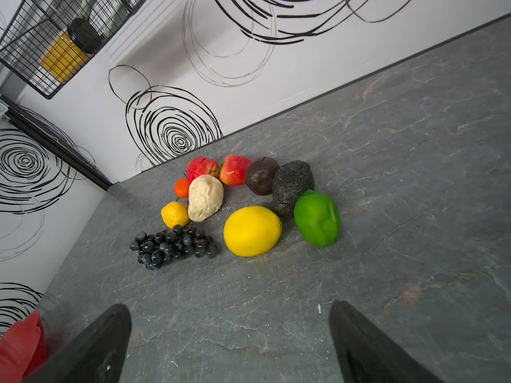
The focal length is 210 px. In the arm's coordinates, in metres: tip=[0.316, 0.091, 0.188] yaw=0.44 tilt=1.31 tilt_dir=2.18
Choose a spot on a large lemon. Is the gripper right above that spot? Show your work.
Large lemon: at (251, 230)
Spot straight below the gripper: (332, 373)
Gap right in the image ≈ -0.046 m
Gap up in the image ≈ 0.135 m
Image right, in the arm's axes = (cos(yaw), sin(yaw)) = (cos(0.44), sin(0.44)) = (0.905, 0.426)
Image up, in the arm's axes = (-sin(yaw), cos(yaw)) = (-0.426, 0.905)
Move = gap right × image right + gap up × image up = -0.046 × (0.905, 0.426) + 0.135 × (-0.426, 0.905) = (-0.099, 0.103) m
Target = tip + move = (0.316, 0.091) + (-0.099, 0.103) = (0.217, 0.194) m
Distance to move = √((-0.099)² + 0.103²) = 0.143 m
Lined up (within 0.02 m)? 0.143 ≥ 0.02, so no
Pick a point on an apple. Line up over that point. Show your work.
Apple: at (234, 165)
Spot straight below the gripper: (332, 373)
Gap right in the image ≈ -0.073 m
Gap up in the image ≈ 0.287 m
Image right, in the arm's axes = (cos(yaw), sin(yaw)) = (cos(0.44), sin(0.44)) = (0.905, 0.426)
Image up, in the arm's axes = (-sin(yaw), cos(yaw)) = (-0.426, 0.905)
Move = gap right × image right + gap up × image up = -0.073 × (0.905, 0.426) + 0.287 × (-0.426, 0.905) = (-0.188, 0.229) m
Target = tip + move = (0.316, 0.091) + (-0.188, 0.229) = (0.128, 0.320) m
Distance to move = √((-0.188)² + 0.229²) = 0.296 m
Lined up before the move (within 0.02 m)? 0.296 ≥ 0.02, so no
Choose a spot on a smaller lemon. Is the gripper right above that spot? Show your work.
Smaller lemon: at (175, 216)
Spot straight below the gripper: (332, 373)
Gap right in the image ≈ -0.212 m
Gap up in the image ≈ 0.236 m
Image right, in the arm's axes = (cos(yaw), sin(yaw)) = (cos(0.44), sin(0.44)) = (0.905, 0.426)
Image up, in the arm's axes = (-sin(yaw), cos(yaw)) = (-0.426, 0.905)
Move = gap right × image right + gap up × image up = -0.212 × (0.905, 0.426) + 0.236 × (-0.426, 0.905) = (-0.292, 0.123) m
Target = tip + move = (0.316, 0.091) + (-0.292, 0.123) = (0.024, 0.214) m
Distance to move = √((-0.292)² + 0.123²) = 0.317 m
Lined up (within 0.02 m)? 0.317 ≥ 0.02, so no
